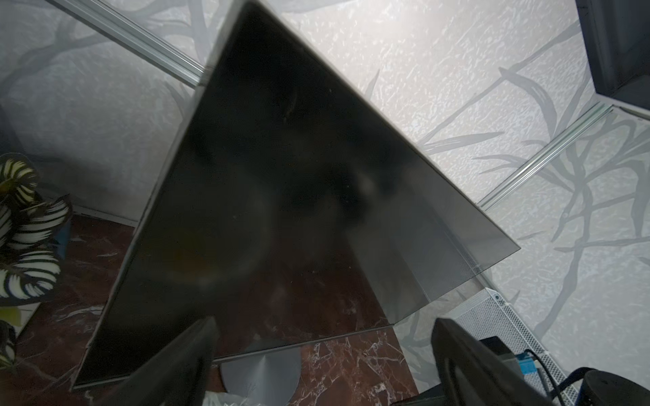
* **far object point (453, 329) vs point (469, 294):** Point (469, 294)
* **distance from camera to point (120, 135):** 17.9 inches
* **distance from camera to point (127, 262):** 5.1 inches
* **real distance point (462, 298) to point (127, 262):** 38.1 inches
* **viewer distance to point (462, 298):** 32.2 inches
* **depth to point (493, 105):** 24.0 inches
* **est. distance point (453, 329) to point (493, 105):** 28.5 inches
